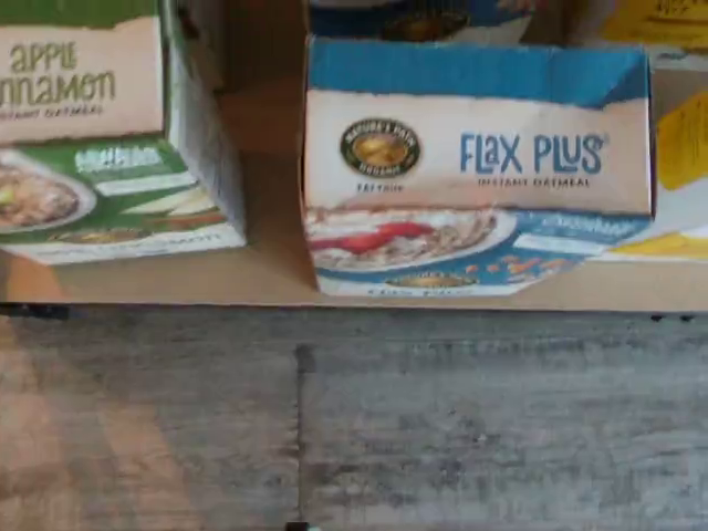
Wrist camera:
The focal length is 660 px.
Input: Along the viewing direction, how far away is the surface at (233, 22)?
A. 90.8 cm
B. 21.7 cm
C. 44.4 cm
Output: C.
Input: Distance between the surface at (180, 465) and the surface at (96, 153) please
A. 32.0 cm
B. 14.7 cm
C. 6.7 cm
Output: A.
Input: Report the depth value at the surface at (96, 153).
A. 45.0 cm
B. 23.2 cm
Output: B.
